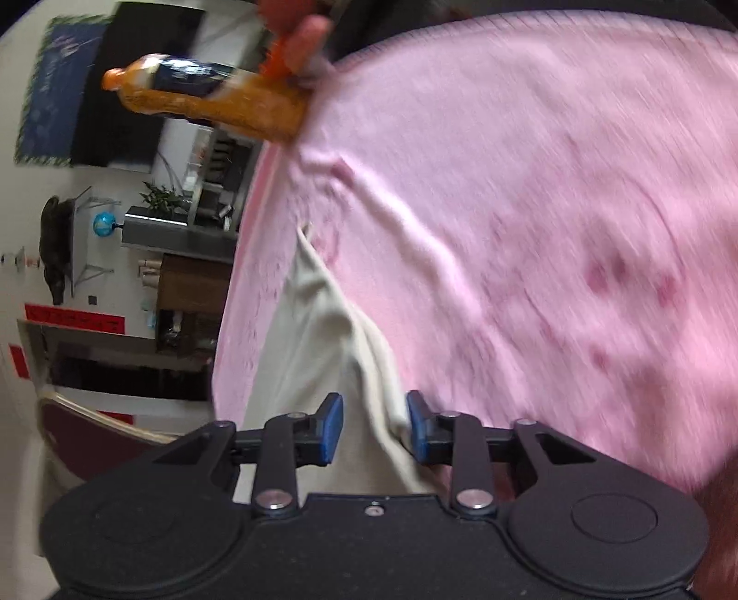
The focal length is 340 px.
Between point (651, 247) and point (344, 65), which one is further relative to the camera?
point (344, 65)

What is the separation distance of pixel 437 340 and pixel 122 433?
0.76 metres

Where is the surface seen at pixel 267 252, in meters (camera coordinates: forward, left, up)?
(0.433, 0.144, 0.088)

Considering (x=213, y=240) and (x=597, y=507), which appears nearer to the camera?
(x=597, y=507)

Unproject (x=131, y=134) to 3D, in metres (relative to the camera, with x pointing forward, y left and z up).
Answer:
(1.599, 1.619, 1.223)

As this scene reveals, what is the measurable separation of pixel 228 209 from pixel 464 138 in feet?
7.83

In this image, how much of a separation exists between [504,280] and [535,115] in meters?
0.07

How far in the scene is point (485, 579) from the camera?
0.04m

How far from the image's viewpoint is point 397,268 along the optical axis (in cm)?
18.6

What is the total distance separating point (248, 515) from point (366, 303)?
16.5 centimetres

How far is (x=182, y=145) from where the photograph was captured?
1837 millimetres

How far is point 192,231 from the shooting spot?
6.817ft

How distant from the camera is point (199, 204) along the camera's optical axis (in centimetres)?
207.0

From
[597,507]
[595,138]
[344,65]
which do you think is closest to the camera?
[597,507]

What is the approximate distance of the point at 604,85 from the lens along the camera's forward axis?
8.5 centimetres

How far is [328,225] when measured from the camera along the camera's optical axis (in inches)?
10.66

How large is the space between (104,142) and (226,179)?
0.98m

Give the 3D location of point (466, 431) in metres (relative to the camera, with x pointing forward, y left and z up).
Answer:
(0.087, -0.024, -0.030)

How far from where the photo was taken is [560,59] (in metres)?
0.10

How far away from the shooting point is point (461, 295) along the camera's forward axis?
0.471 feet

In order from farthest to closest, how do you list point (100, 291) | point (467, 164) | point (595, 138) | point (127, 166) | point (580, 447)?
1. point (100, 291)
2. point (127, 166)
3. point (467, 164)
4. point (595, 138)
5. point (580, 447)

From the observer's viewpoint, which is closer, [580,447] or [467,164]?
[580,447]

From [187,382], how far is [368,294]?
4.14 m
